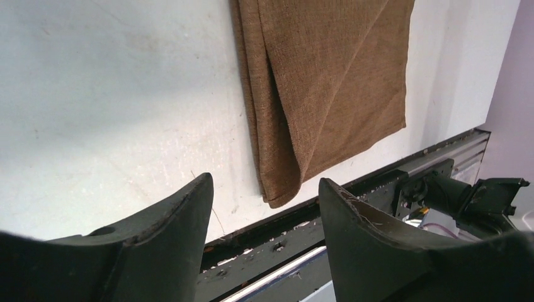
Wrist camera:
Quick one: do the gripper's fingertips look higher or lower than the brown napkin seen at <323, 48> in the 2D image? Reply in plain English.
In the 2D image, the gripper's fingertips appear lower than the brown napkin seen at <323, 48>.
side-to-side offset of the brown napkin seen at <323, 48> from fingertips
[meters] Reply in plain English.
Seen from the wrist camera, the brown napkin seen at <323, 48> is offset from the fingertips by 0.050 m right.
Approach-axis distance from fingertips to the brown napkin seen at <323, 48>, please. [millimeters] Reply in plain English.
Along the gripper's pointing direction, the brown napkin seen at <323, 48> lies ahead of the fingertips by 136 mm.
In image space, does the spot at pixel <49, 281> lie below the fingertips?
Yes.
